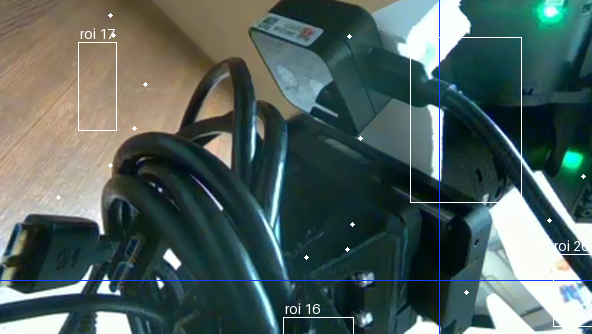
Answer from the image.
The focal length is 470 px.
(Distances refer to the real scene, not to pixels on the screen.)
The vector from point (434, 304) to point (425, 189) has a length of 4 centimetres.
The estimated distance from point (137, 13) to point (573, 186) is 66 centimetres.
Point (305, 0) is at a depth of 16 centimetres.
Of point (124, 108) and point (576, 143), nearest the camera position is point (576, 143).
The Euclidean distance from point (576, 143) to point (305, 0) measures 15 centimetres.
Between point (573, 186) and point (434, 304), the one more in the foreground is point (434, 304).
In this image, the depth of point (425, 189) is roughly 17 centimetres.
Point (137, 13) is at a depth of 71 centimetres.
